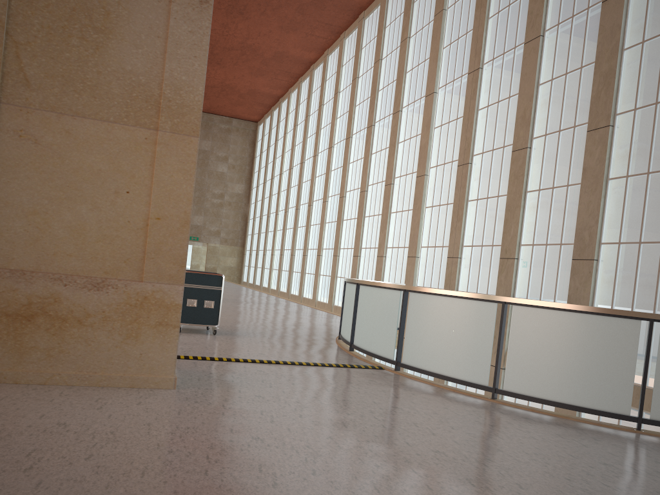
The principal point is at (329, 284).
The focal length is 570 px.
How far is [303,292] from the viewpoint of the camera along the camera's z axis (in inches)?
1569

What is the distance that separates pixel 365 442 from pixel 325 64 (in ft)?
123

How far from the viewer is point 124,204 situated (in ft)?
25.2

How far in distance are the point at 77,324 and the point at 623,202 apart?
1291cm

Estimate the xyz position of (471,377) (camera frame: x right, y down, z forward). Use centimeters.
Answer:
(248, 162, 1001)

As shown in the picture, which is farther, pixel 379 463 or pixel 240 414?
pixel 240 414

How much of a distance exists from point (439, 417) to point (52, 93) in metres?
6.70

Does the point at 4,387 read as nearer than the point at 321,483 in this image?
No

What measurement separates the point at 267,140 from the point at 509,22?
39127 millimetres

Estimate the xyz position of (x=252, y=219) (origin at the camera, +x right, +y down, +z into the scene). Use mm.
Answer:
(-8211, -6918, 60302)

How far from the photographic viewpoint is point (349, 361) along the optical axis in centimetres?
1235

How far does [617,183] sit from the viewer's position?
1457 centimetres

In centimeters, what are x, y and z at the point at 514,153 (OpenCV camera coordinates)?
(598, -425, 1847)

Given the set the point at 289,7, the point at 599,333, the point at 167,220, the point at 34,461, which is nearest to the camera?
the point at 34,461

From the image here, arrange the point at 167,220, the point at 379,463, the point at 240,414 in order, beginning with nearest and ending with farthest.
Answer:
the point at 379,463 → the point at 240,414 → the point at 167,220

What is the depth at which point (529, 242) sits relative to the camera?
17.6m

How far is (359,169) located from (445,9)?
9887 mm

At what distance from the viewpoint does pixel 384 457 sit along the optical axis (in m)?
5.93

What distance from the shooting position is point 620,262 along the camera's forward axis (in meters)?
14.2

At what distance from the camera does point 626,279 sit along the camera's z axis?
1400 centimetres

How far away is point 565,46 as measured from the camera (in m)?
16.9

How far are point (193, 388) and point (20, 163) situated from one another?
3.73 metres

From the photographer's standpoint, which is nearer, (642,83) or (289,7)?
(642,83)
